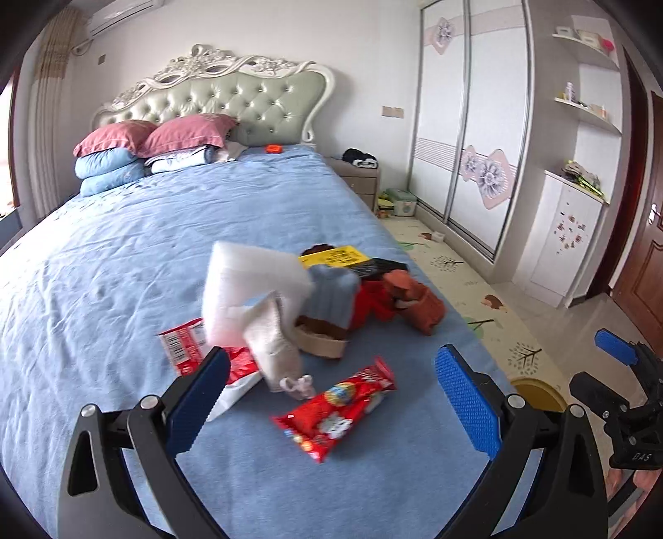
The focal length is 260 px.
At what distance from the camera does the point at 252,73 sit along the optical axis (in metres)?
1.358

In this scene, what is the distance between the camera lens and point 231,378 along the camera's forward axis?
189mm

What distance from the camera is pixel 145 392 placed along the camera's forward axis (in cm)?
18.0

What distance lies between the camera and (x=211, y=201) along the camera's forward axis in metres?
0.643

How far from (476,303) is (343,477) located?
1229 millimetres

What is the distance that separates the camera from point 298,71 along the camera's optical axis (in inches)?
55.84

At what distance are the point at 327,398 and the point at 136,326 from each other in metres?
0.258

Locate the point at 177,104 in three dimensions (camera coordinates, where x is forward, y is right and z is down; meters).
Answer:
(1.329, -1.177, -1.312)

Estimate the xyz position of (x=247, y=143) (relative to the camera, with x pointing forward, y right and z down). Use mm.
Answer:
(1627, -636, -988)

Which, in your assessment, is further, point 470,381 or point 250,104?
point 250,104

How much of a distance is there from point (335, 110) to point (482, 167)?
1200mm

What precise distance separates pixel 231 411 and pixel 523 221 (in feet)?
5.036

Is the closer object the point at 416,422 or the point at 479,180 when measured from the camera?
the point at 416,422

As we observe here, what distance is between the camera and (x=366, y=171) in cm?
169.3

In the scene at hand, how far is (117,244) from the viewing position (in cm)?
44.0

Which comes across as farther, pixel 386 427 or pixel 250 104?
pixel 250 104

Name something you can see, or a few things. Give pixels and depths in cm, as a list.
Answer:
- red snack wrapper (356, 390): 18.7 cm
- blue bed (124, 257): 39.4 cm
- yellow box (336, 257): 34.2 cm
- white foam sheet (249, 286): 19.1 cm
- beige sock (274, 348): 18.9 cm

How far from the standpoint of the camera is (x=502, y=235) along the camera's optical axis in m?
1.191
